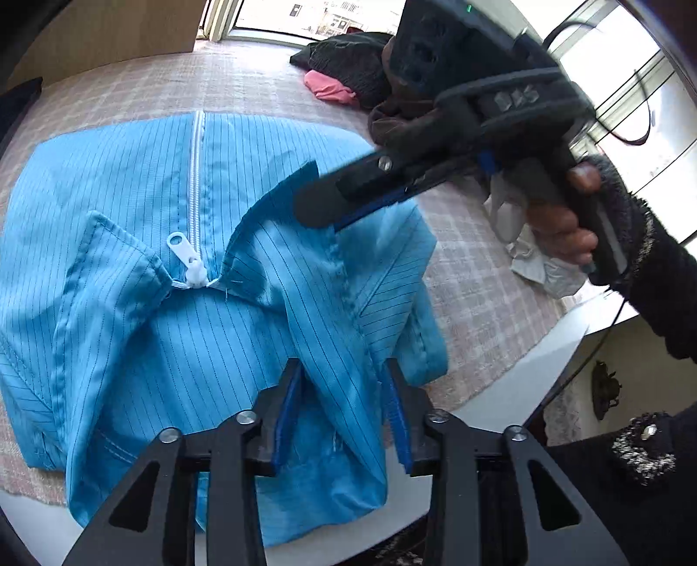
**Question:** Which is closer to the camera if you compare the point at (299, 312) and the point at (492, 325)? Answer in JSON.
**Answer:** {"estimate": "point at (299, 312)"}

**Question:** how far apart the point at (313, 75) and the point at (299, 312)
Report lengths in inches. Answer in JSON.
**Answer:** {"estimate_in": 14.4}

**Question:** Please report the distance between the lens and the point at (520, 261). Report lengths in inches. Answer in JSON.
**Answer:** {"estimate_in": 13.3}

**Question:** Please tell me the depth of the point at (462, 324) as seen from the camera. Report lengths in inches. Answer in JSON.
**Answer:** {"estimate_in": 9.6}

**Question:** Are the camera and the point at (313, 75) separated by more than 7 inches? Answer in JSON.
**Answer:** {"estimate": true}

